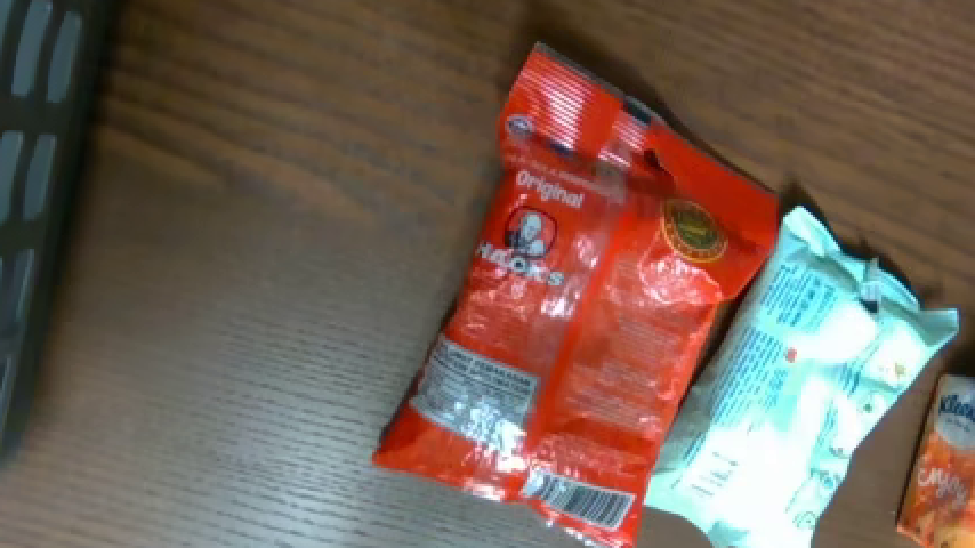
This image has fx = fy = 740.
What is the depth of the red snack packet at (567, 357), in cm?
27.4
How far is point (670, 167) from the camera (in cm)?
27.3
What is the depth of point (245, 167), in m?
0.28
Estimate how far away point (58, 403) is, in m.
0.29
